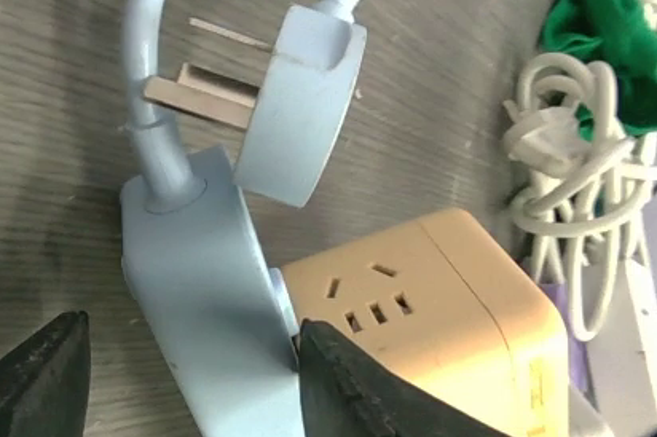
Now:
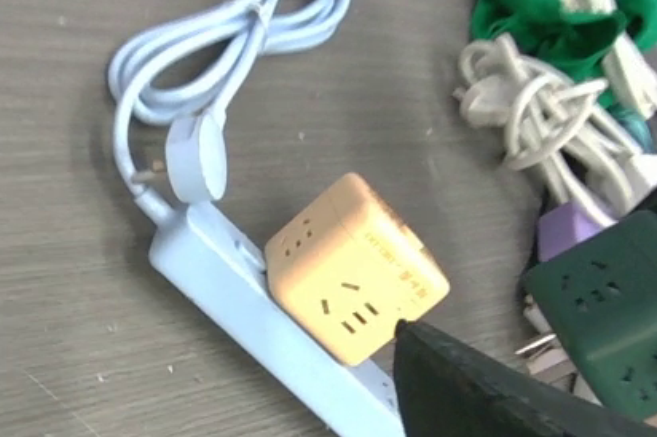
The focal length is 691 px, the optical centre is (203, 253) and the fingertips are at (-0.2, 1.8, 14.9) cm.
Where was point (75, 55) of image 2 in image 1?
out of view
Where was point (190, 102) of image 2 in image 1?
out of view
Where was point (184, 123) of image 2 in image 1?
[319, 33]
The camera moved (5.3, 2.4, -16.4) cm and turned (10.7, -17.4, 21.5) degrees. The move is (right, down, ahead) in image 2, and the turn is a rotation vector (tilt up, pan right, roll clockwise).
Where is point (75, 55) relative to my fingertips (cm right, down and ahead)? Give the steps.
In image 1: out of view, so can't triangulate
Depth ≈ 32.7 cm
Right of the camera = (x − centre x) × depth / focal length = (75 − 203) × 32.7 / 691 = -6.1 cm
Down from the camera = (y − centre y) × depth / focal length = (55 − 253) × 32.7 / 691 = -9.4 cm
From the fingertips = (right, down, depth) − fingertips = (-6.1, -9.4, 32.7) − (-0.2, 1.8, 14.9) = (-5.9, -11.2, 17.8) cm
Would the fingertips close on that exact spot? no
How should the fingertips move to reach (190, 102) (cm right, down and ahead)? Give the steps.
In image 1: out of view, so can't triangulate
Depth ≈ 32.6 cm
Right of the camera = (x − centre x) × depth / focal length = (190 − 203) × 32.6 / 691 = -0.6 cm
Down from the camera = (y − centre y) × depth / focal length = (102 − 253) × 32.6 / 691 = -7.1 cm
From the fingertips = (right, down, depth) − fingertips = (-0.6, -7.1, 32.6) − (-0.2, 1.8, 14.9) = (-0.4, -8.9, 17.7) cm
Would the fingertips close on that exact spot? no
